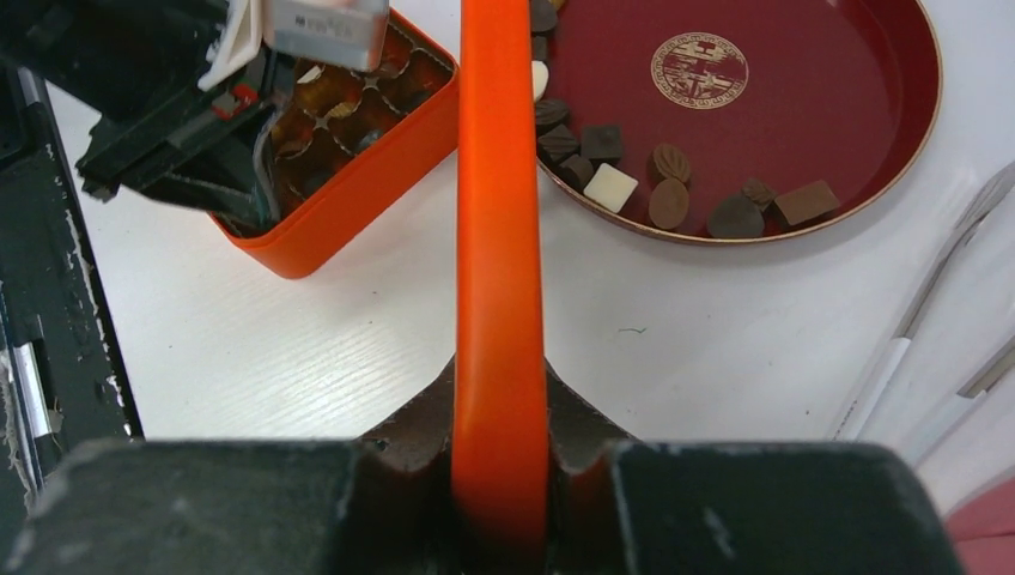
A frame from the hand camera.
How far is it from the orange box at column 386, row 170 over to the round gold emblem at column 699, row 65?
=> Around 24.4 centimeters, point to point.
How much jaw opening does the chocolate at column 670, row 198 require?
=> 2.5 centimeters wide.
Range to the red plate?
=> Around 36.4 centimeters.
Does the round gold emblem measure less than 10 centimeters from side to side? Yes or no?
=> Yes.
